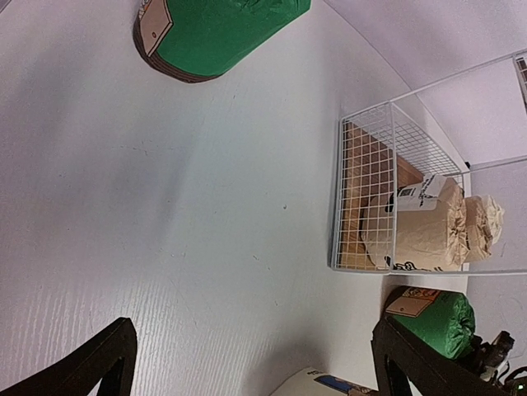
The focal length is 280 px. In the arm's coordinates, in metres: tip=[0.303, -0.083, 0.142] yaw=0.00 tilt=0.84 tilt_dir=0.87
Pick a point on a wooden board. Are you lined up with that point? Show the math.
Wooden board: pixel (368, 154)
Spot straight below the gripper: (152, 283)
Gap right in the image ≈ 0.277 m
Gap up in the image ≈ 0.151 m
Image right, in the arm's axes = (cos(yaw), sin(yaw)) = (cos(0.00), sin(0.00)) = (1.000, 0.000)
Image up, in the arm's axes = (-sin(yaw), cos(yaw)) = (0.000, 1.000)
Move = gap right × image right + gap up × image up = 0.277 × (1.000, 0.000) + 0.151 × (0.000, 1.000) = (0.277, 0.151) m
Target = tip + move = (0.303, -0.083) + (0.277, 0.151) = (0.580, 0.068) m
Length of the move = √(0.277² + 0.151²) = 0.315 m
Lined up (within 0.02 m)? 0.315 ≥ 0.02, so no
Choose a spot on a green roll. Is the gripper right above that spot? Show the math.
Green roll: pixel (438, 315)
Spot straight below the gripper: (152, 283)
Gap right in the image ≈ 0.334 m
Gap up in the image ≈ -0.078 m
Image right, in the arm's axes = (cos(yaw), sin(yaw)) = (cos(0.00), sin(0.00)) = (1.000, 0.000)
Image up, in the arm's axes = (-sin(yaw), cos(yaw)) = (0.000, 1.000)
Move = gap right × image right + gap up × image up = 0.334 × (1.000, 0.000) + (-0.078) × (0.000, 1.000) = (0.334, -0.078) m
Target = tip + move = (0.303, -0.083) + (0.334, -0.078) = (0.637, -0.161) m
Length of the move = √(0.334² + (-0.078)²) = 0.343 m
Lined up (within 0.02 m)? 0.343 ≥ 0.02, so no
